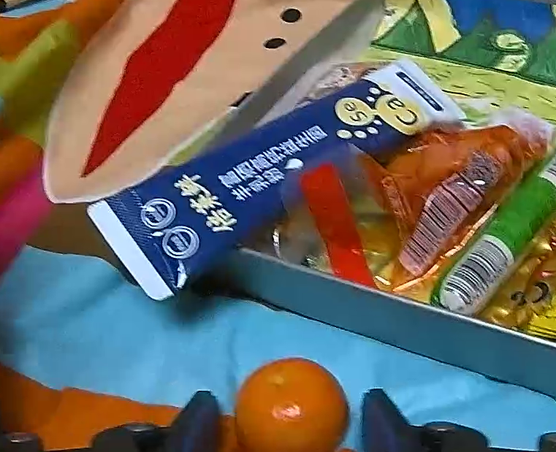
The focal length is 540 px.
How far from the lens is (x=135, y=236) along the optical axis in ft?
0.602

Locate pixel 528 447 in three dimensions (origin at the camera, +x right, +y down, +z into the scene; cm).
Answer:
(7.3, 6.3, 13.7)

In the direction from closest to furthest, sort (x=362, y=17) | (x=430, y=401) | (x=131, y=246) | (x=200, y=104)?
(x=430, y=401) → (x=131, y=246) → (x=200, y=104) → (x=362, y=17)

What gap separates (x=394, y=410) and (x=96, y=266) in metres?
0.154

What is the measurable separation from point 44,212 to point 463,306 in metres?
0.207

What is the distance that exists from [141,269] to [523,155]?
15.7 centimetres

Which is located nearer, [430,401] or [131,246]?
[430,401]

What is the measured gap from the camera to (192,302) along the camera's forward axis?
0.211 m

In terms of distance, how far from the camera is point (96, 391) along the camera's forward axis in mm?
178

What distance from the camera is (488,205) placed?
0.201 meters

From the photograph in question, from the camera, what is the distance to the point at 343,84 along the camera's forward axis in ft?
0.874

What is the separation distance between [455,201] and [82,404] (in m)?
0.155

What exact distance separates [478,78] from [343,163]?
14.6cm

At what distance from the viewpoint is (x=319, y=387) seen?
14.8cm

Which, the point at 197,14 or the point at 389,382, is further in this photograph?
the point at 197,14

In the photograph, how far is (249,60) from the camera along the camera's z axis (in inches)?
13.23

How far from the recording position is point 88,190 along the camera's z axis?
0.887 ft

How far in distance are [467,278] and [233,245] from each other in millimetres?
81

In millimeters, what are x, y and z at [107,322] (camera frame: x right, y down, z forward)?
(-68, 37, 206)

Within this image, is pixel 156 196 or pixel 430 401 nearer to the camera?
pixel 430 401

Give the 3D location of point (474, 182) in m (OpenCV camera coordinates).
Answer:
(0.076, -0.018, 0.203)

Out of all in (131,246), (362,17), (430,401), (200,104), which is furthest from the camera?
(362,17)

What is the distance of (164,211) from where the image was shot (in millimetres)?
190
